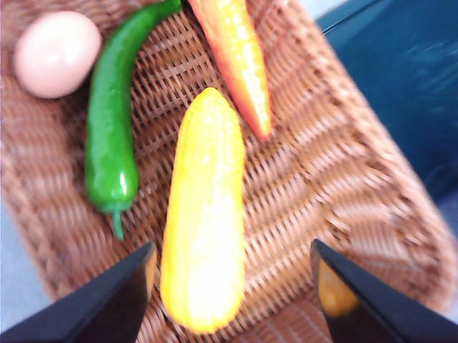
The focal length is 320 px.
How far ahead, along the approach direction, is the carrot at (236, 58) from the gripper fingers? Reply in plain English. Answer: Approx. 118 mm.
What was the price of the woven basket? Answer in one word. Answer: Unknown
Along the gripper's pointing direction, how far is the fingertip plane from the green pepper at (108, 136)? Reply in plain English. Answer: Estimated 92 mm.
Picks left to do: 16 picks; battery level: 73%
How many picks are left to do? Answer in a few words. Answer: 16 picks
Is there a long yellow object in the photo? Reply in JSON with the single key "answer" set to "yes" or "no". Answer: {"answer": "yes"}
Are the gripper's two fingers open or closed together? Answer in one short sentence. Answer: The gripper's two fingers are open, with a gap between them.
The green pepper at (108, 136) is the target. How far do I shift sideways and vertically to align? Reply in plain English. Answer: 79 mm left and 21 mm up to line up with the green pepper at (108, 136).
